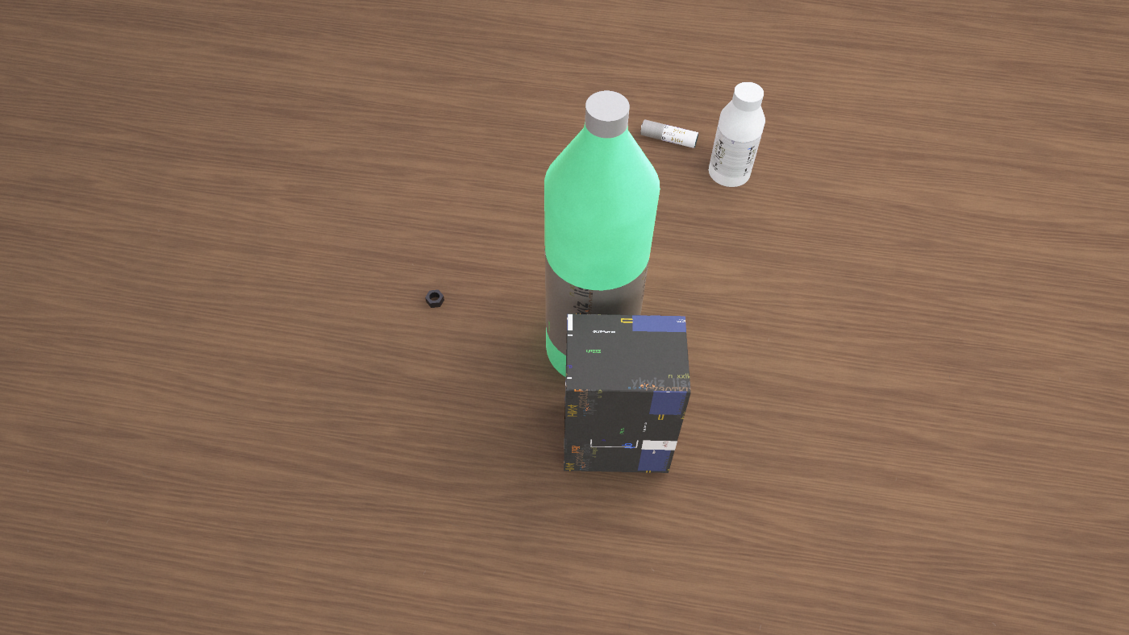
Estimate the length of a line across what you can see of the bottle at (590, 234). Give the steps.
Actual span ≈ 8.3 cm
Opposite edges: (545, 234), (652, 234)
Span in the image = 652 - 545 = 107 px
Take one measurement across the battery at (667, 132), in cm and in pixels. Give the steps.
Actual span ≈ 6.5 cm
Opposite edges: (641, 126), (696, 140)
Span in the image = √((696 - 641)² + (140 - 126)²) = 57 px
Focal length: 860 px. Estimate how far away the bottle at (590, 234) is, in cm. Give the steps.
Distance = focal length × actual span / span in the image = 860 × 8.3 / 107 = 66.7 cm
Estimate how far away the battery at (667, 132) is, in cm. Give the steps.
Distance = focal length × actual span / span in the image = 860 × 6.5 / 57 = 98.1 cm
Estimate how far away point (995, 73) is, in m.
1.073
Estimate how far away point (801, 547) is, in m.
0.733
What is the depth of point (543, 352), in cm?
83.8
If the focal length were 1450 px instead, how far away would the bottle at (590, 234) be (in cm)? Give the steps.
Distance = focal length × actual span / span in the image = 1450 × 8.3 / 107 = 112.5 cm
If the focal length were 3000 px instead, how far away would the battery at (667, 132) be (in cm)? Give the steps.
Distance = focal length × actual span / span in the image = 3000 × 6.5 / 57 = 342.1 cm
